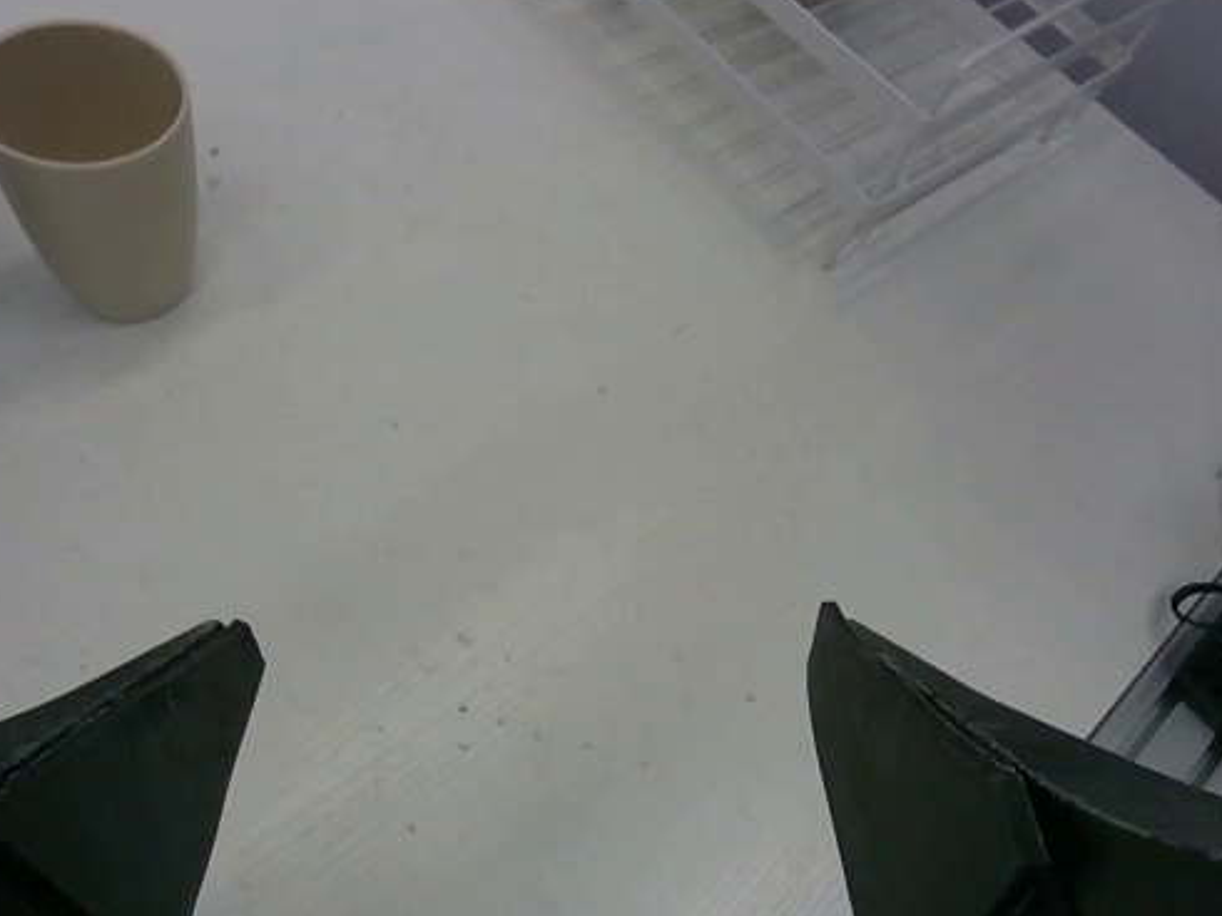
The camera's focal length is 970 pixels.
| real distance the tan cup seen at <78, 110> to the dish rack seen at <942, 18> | 57.2 cm |
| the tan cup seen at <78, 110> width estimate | 7.4 cm |
